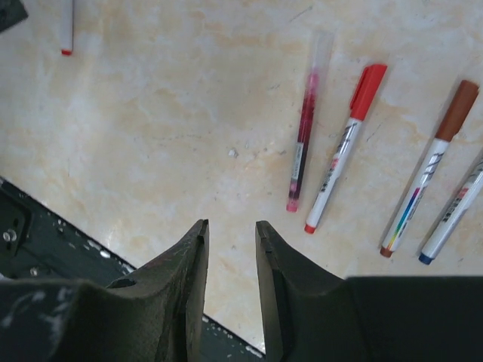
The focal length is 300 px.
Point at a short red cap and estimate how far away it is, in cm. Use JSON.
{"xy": [373, 75], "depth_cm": 21.0}
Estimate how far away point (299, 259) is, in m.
0.094
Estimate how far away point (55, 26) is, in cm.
27.2
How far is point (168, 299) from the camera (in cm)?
6.0
